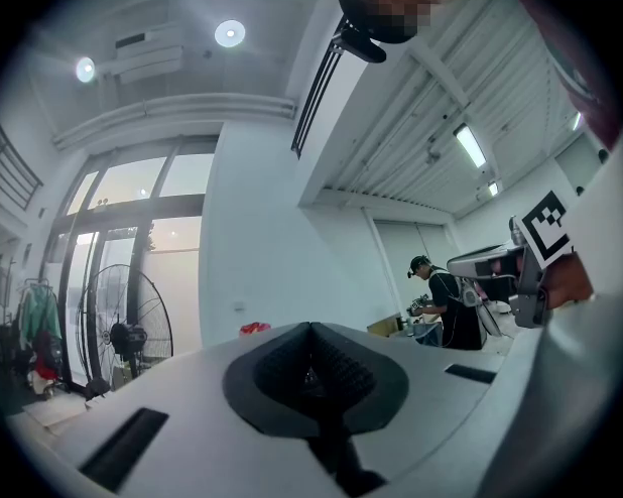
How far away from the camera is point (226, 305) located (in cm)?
131.6

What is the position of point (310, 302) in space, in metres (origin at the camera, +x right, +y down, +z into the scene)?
(-0.005, 0.598, 1.636)

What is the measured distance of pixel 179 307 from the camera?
1.384 metres

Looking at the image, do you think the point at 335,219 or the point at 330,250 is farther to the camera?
the point at 335,219

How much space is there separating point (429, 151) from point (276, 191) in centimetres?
208.3

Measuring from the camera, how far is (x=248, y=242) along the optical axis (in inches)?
64.61

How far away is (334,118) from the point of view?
1.078m

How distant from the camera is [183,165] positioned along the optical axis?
2032 millimetres

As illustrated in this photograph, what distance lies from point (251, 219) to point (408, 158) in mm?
2457

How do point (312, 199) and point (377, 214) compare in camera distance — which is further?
point (377, 214)

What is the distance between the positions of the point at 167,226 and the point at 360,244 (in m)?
2.822

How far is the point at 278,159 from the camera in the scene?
2341mm

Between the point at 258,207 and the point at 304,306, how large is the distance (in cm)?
134.1

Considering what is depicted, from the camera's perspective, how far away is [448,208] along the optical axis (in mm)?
3886

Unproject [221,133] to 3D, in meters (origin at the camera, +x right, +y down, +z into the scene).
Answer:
(-1.654, -2.139, 2.175)

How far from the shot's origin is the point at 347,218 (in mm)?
2358

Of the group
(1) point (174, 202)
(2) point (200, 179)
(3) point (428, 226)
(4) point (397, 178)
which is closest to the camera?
(1) point (174, 202)

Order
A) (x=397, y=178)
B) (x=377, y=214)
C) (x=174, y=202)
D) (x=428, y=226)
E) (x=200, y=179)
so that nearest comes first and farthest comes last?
(x=174, y=202)
(x=200, y=179)
(x=397, y=178)
(x=377, y=214)
(x=428, y=226)

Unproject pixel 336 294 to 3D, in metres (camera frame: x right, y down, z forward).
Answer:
(0.298, 0.554, 1.787)

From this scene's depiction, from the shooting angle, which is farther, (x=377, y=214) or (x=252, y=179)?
(x=377, y=214)

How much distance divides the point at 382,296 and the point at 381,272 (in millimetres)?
372

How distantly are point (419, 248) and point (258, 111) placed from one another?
15.648ft

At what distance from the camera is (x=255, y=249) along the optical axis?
1641 mm
